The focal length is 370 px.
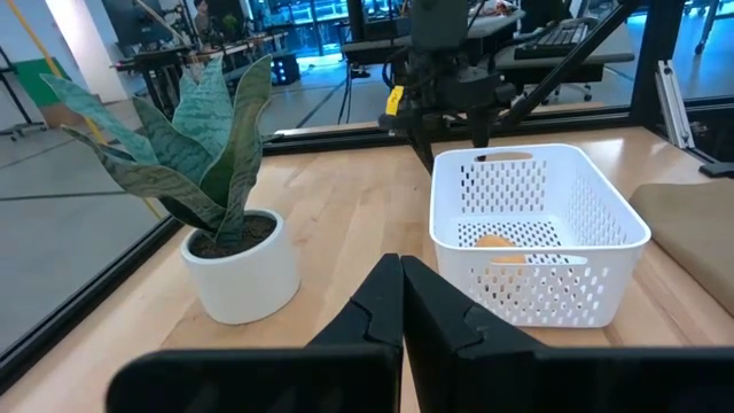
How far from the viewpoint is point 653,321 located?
284mm

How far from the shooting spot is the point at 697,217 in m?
0.359

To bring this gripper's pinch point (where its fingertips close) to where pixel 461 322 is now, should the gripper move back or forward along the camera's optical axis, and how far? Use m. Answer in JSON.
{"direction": "back", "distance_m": 0.043}

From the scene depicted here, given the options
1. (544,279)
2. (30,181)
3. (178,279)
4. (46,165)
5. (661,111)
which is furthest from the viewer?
(46,165)

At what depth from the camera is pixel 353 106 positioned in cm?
337.2

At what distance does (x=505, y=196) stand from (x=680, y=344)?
0.207 metres

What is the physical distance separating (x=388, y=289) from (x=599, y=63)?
0.926m

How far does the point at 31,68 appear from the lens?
4393 millimetres

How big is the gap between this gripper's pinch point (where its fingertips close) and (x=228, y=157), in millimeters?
226

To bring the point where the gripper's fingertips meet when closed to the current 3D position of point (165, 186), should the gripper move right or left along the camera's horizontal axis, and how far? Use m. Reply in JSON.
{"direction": "left", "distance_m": 0.162}

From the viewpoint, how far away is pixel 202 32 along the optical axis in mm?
3723

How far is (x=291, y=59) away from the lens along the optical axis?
14.327 ft

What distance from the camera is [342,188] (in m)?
0.579

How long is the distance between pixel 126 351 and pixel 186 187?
0.594ft

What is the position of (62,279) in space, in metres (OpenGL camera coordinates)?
(-1.664, -0.373, -1.989)

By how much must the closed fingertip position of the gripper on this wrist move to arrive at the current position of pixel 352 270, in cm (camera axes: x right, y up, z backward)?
(-2.9, -4.5, -28.9)

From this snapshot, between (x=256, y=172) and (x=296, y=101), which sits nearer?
(x=256, y=172)

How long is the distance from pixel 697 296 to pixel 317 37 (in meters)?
4.573

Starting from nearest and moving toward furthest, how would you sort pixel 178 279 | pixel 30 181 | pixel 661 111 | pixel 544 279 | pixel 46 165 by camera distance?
pixel 544 279, pixel 178 279, pixel 661 111, pixel 30 181, pixel 46 165

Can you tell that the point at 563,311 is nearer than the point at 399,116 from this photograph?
Yes

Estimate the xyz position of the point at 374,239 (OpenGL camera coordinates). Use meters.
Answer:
(0.005, -0.034, -0.443)

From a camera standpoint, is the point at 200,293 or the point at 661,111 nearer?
the point at 200,293

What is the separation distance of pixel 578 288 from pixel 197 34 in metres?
4.293

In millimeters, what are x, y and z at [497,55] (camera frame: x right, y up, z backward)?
(339, 412, -983)

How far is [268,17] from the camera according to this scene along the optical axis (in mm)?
4136

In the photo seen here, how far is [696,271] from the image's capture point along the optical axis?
311mm

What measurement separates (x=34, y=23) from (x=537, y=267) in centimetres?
547.4
